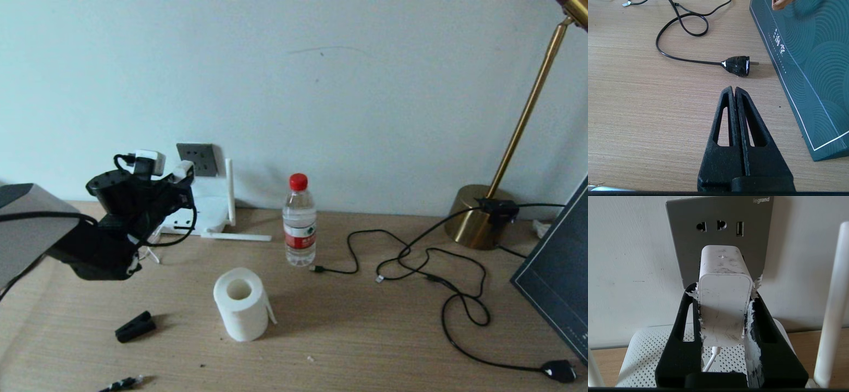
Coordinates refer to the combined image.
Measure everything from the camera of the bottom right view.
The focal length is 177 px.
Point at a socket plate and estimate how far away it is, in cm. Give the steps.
Location: (683, 237)
Endpoints: (674, 244), (768, 234)
Apparent size = √((768 - 674)² + (244 - 234)²) = 95 px
Real size ≈ 8.7 cm
Distance = focal length × real size / apparent size = 177 × 8.7 / 95 = 16.2 cm
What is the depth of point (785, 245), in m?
0.179
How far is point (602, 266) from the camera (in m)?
0.183
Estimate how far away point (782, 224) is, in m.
0.164
